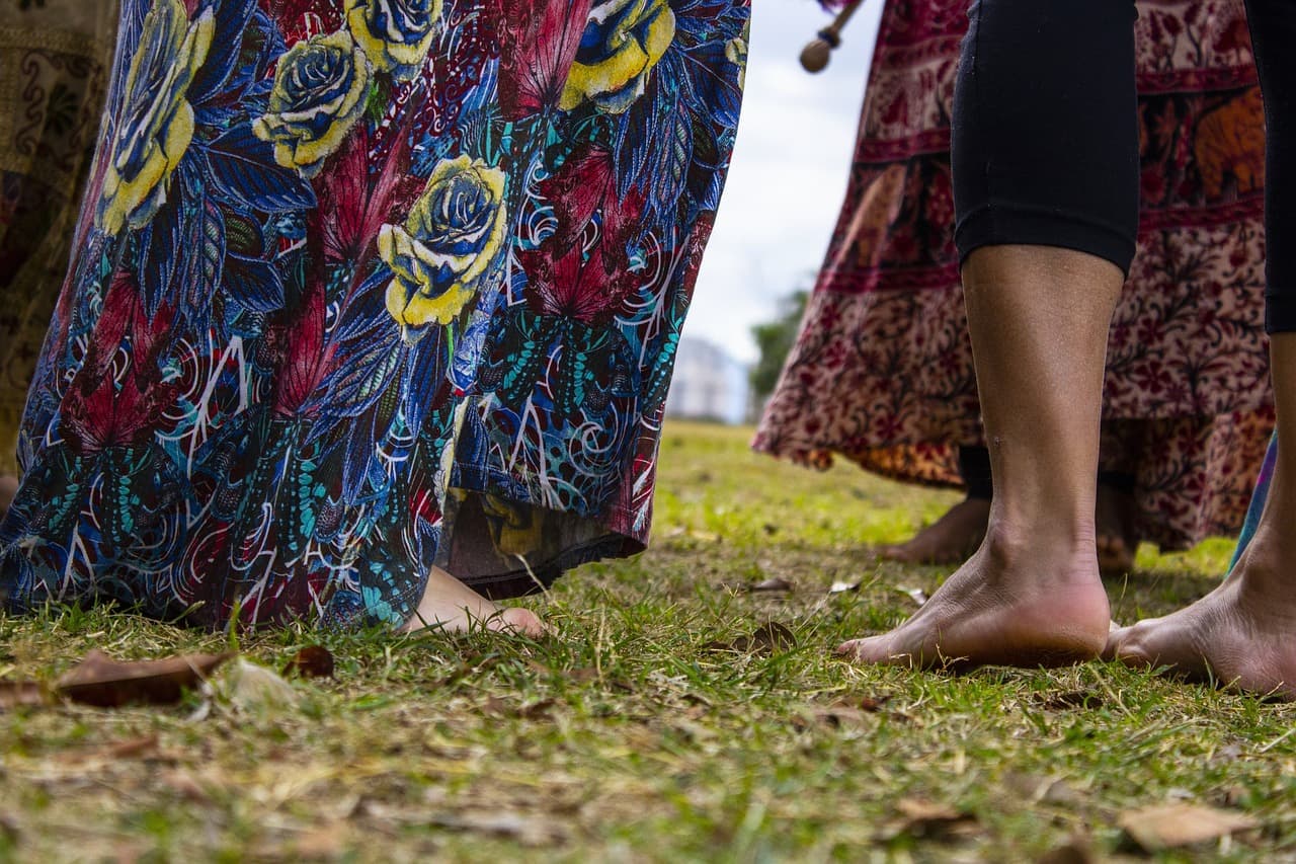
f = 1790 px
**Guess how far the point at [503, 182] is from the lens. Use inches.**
That's 49.2in.

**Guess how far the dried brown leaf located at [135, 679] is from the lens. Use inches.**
That's 39.0in.

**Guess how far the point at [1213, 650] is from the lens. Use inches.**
That's 50.4in.

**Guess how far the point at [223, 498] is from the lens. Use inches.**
That's 48.7in.

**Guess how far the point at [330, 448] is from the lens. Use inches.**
That's 47.3in.

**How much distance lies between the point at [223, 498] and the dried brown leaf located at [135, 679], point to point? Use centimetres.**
Around 26.2cm, point to point.

